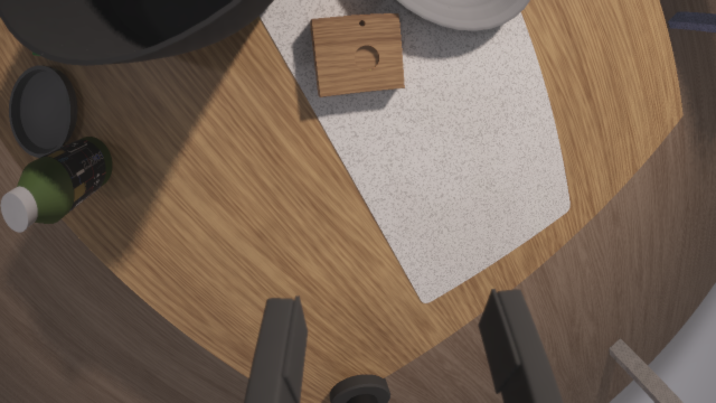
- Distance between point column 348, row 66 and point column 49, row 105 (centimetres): 30.0
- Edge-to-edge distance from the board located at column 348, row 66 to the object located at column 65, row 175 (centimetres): 21.1
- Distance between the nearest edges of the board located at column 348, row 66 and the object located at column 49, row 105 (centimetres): 23.4
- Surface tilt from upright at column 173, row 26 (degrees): 90
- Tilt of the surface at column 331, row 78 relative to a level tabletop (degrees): 0
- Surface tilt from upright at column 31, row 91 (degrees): 90
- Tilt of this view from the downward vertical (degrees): 25
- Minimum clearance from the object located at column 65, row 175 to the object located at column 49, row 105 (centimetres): 0.6
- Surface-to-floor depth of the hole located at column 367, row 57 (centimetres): 0.3
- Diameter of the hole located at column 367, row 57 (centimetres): 2.2
